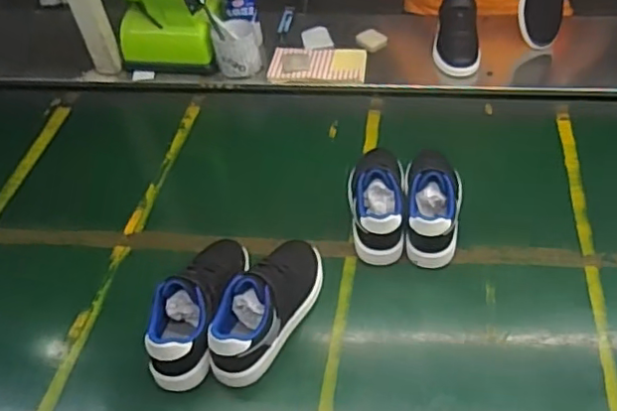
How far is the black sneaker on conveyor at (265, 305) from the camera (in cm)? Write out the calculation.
Opposite edges: (310, 243), (214, 376)
Actual size ≈ 21.5 cm
Apparent size = √((310 - 214)² + (376 - 243)²) = 164 px
Focal length ≈ 590 px
Depth = focal length × actual size / apparent size = 590 × 21.5 / 164 = 77.3 cm
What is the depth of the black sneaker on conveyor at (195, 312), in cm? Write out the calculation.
Opposite edges: (223, 239), (165, 390)
Actual size ≈ 21.2 cm
Apparent size = √((223 - 165)² + (390 - 239)²) = 162 px
Depth = focal length × actual size / apparent size = 590 × 21.2 / 162 = 77.2 cm
